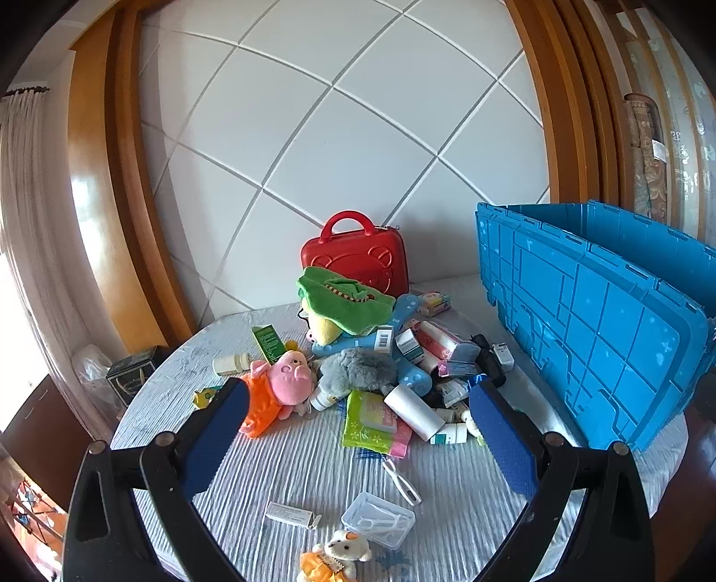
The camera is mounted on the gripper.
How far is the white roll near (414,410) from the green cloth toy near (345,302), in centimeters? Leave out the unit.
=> 24.7
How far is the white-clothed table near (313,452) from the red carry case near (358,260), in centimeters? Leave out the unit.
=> 50.2
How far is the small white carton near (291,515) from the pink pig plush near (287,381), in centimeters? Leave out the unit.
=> 24.6
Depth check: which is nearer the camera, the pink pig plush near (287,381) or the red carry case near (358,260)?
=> pink pig plush
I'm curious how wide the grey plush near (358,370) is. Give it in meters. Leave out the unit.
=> 0.074
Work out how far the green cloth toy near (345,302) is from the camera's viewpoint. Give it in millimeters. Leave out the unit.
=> 545
